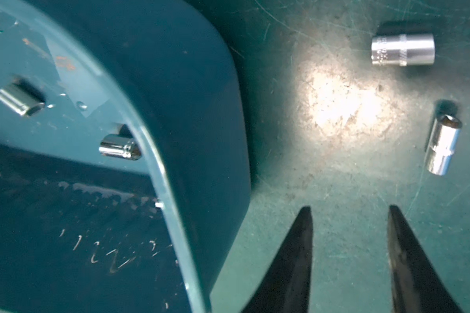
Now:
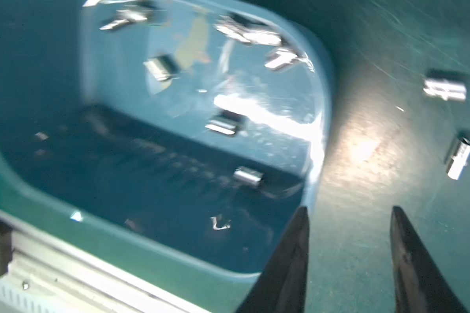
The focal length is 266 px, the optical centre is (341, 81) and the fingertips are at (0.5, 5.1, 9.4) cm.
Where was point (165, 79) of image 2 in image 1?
[31, 111]
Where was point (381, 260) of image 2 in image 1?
[366, 269]
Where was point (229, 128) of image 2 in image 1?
[126, 149]
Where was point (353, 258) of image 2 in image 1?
[333, 270]
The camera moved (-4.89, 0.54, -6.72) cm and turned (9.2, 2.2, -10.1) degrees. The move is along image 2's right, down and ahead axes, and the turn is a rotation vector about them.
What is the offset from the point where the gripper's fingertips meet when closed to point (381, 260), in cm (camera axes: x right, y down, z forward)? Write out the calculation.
Match in image 1: (366, 269)
Lens distortion: small
Without the rotation = (366, 269) rotated by (-9.2, -2.2, 10.1) degrees = (316, 342)
Parallax in y = 342 - 260 = 82 px
Pixels from centre = 342 - 81 = 261 px
Depth = (focal length · move down - pixels from centre · move ahead) / parallax = (266 · 0.54 - 261 · (-6.72)) / 82 = (143.64 - (-1753.92)) / 82 = 1897.56 / 82 = 23.1 cm
Right of the camera ≈ 3.5 cm
Down from the camera ≈ 14.6 cm
Offset = (right, down, depth) - fingertips = (3.5, 14.6, 23.1) - (0.5, 5.1, 9.4) = (3.0, 9.5, 13.7) cm
If I closed now, would that point be between the fingertips? no
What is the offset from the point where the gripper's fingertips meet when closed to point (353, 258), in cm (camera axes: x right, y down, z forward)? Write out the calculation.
Match in image 1: (333, 270)
Lens distortion: small
Without the rotation = (333, 270) rotated by (-9.2, -2.2, 10.1) degrees = (279, 338)
Parallax in y = 338 - 258 = 80 px
Pixels from centre = 338 - 81 = 257 px
Depth = (focal length · move down - pixels from centre · move ahead) / parallax = (266 · 0.54 - 257 · (-6.72)) / 80 = (143.64 - (-1727.04)) / 80 = 1870.68 / 80 = 23.4 cm
Right of the camera ≈ 1.1 cm
Down from the camera ≈ 14.6 cm
Offset = (right, down, depth) - fingertips = (1.1, 14.6, 23.4) - (0.5, 5.1, 9.4) = (0.6, 9.5, 14.0) cm
If I closed now, would that point be between the fingertips? no
